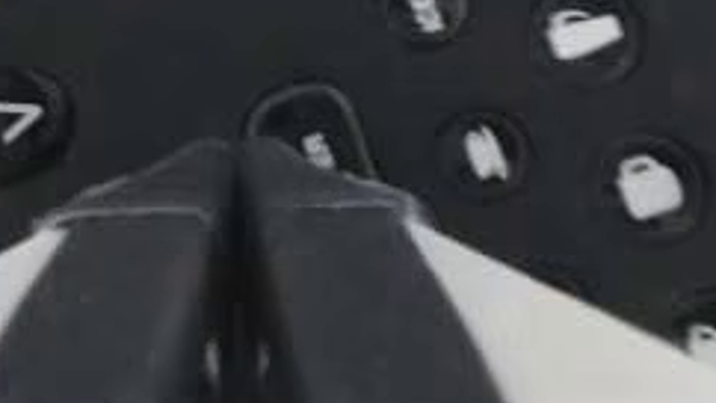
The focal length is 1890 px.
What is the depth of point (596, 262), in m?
0.177
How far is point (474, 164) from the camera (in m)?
0.180
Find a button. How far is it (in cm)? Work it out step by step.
Pixel: (312, 120)
Opposite edges: (264, 98), (364, 144)
Apparent span = √((364 - 264)² + (144 - 98)²) = 110 px
Real span ≈ 1.1 cm
Distance from the camera = focal length × real span / apparent span = 1890 × 1.1 / 110 = 18.9 cm
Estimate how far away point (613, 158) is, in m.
0.179
